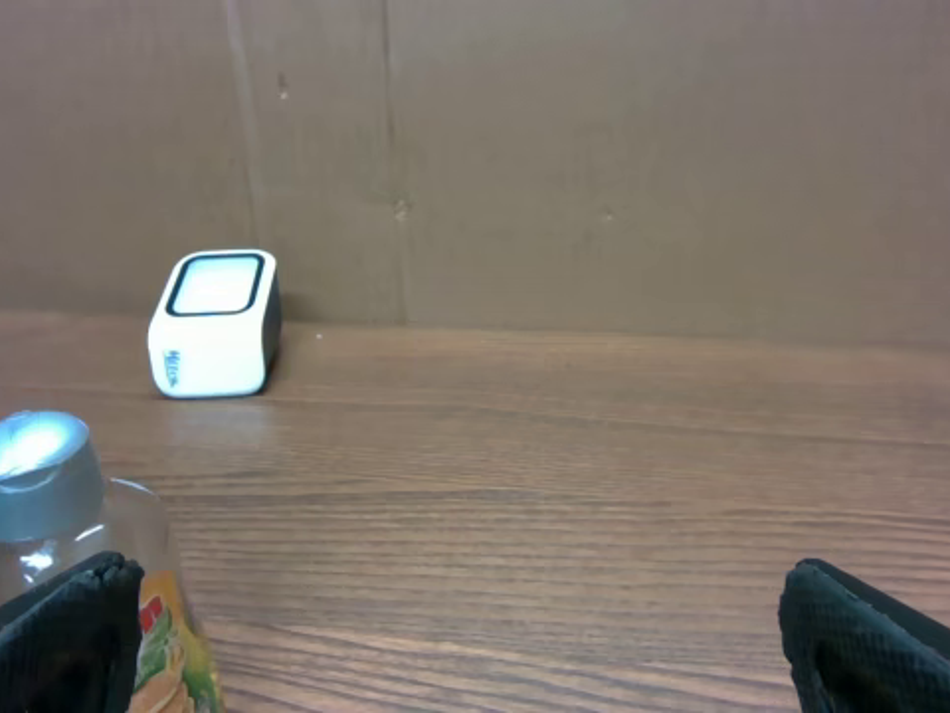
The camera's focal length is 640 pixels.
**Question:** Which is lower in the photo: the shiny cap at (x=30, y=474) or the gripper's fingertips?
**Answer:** the gripper's fingertips

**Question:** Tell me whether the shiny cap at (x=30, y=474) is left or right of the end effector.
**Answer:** left

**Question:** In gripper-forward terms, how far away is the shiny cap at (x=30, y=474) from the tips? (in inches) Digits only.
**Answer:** 2.8

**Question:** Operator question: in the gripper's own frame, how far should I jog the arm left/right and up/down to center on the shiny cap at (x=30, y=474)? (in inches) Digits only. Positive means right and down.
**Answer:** -4.8, 1.2

